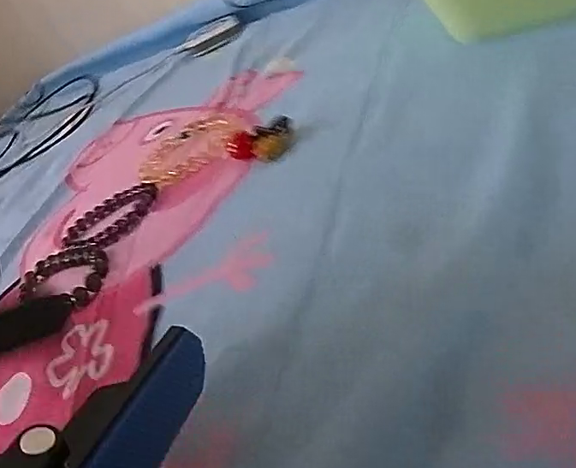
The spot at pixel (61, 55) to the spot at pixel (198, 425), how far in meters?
~0.720 m
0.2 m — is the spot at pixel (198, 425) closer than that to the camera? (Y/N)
Y
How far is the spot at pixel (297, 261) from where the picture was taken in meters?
~0.195 m
